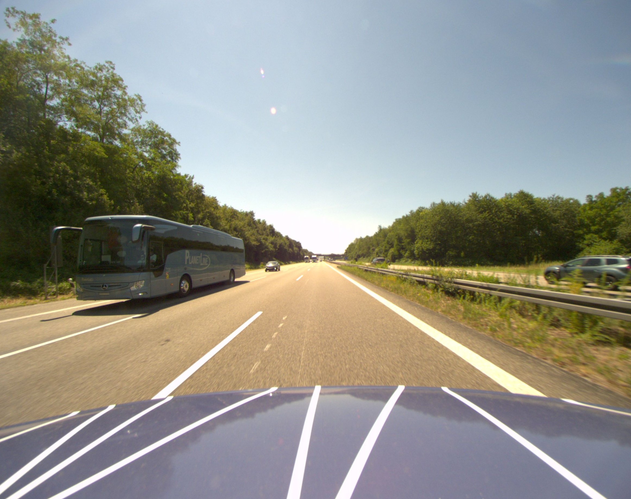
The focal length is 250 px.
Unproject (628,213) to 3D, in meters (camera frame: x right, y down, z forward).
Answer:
(54.28, -6.22, 42.56)

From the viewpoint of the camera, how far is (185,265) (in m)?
11.4

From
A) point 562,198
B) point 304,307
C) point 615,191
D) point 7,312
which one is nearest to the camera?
point 304,307

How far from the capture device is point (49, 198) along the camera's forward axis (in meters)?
16.6

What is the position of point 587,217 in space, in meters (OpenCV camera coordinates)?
(57.82, -6.57, 52.20)

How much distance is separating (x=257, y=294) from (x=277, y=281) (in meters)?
7.86

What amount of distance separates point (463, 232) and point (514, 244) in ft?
40.8

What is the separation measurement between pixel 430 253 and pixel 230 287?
57149 mm

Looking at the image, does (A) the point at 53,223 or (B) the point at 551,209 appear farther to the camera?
(B) the point at 551,209

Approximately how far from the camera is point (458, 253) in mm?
57419

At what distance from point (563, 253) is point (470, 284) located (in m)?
74.2

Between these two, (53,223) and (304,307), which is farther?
(53,223)

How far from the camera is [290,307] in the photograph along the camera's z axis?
858 cm

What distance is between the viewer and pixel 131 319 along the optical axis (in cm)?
758

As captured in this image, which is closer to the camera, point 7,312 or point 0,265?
point 7,312

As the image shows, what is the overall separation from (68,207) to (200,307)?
15895mm

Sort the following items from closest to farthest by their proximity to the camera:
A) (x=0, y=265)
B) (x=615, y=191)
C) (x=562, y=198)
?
1. (x=0, y=265)
2. (x=615, y=191)
3. (x=562, y=198)

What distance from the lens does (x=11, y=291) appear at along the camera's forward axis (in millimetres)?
12407

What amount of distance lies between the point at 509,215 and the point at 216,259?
215 feet

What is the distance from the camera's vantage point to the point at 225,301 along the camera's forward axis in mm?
10415

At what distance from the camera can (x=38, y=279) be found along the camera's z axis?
47.5 feet

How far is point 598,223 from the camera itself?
50.5 metres

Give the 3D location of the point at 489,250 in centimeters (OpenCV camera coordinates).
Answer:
(4127, 42, 5830)
